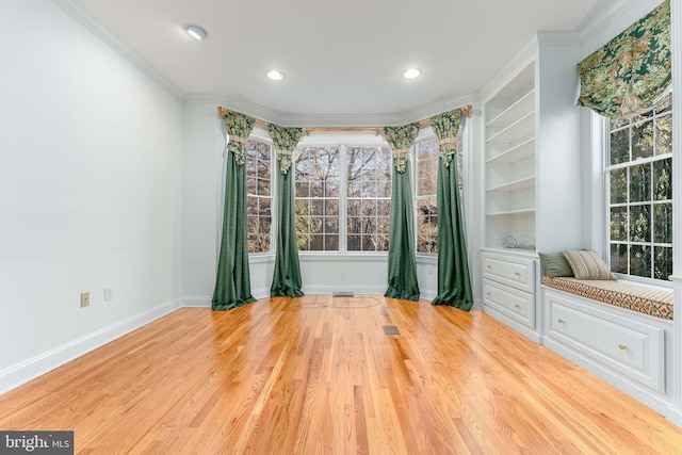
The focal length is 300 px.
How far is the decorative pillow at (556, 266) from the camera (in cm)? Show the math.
Edges: (538, 253), (574, 276)
Real span ~ 34.6 cm
Span in the image = sqrt((574 - 538)**2 + (276 - 253)**2) = 43 px
Depth = focal length * real span / span in the image = 300 * 34.6 / 43 = 241.4 cm
